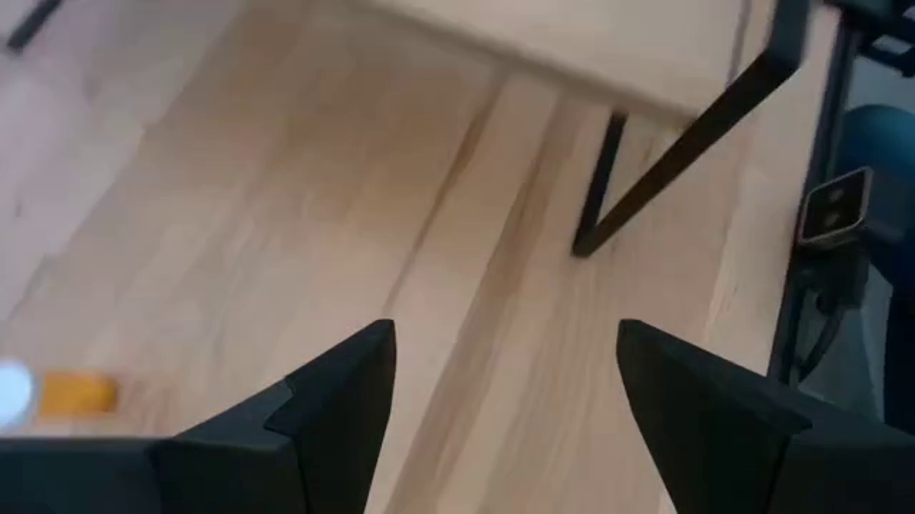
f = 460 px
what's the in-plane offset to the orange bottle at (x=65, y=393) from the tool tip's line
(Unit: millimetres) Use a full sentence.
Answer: In its own frame, the gripper should go toward the orange bottle at (x=65, y=393) by 194 millimetres to the left and 74 millimetres down.
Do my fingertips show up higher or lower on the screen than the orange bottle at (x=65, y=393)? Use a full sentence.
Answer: The fingertips are higher in the photo.
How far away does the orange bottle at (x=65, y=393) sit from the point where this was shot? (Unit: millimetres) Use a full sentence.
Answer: The orange bottle at (x=65, y=393) sits 212 millimetres from the camera.
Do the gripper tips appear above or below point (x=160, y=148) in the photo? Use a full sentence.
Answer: The gripper tips appear below point (x=160, y=148) in the photo.
